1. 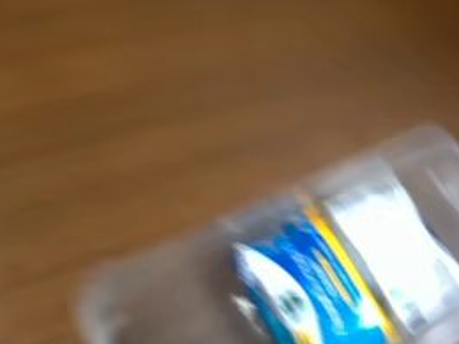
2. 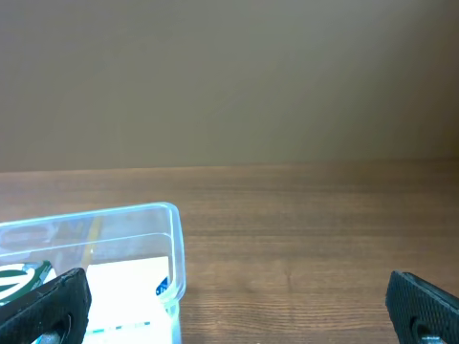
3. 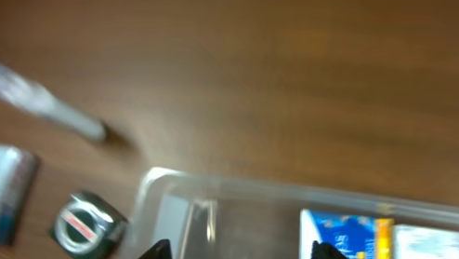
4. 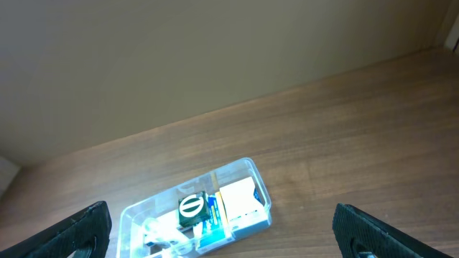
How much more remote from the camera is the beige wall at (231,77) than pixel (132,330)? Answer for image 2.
314 mm
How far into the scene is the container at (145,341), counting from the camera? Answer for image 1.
420 mm
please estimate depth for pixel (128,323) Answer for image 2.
255 mm
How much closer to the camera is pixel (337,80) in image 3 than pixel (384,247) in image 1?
104 mm
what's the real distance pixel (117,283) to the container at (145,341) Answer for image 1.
49 mm
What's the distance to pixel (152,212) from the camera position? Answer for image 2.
323 mm
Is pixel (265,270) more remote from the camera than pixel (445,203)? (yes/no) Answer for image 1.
No
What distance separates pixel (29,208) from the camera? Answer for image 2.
517 mm
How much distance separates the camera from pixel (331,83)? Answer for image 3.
356 mm
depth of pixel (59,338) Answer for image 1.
404 mm
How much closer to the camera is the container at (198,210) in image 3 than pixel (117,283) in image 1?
89 mm
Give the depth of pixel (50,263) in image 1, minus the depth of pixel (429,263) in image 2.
71 mm
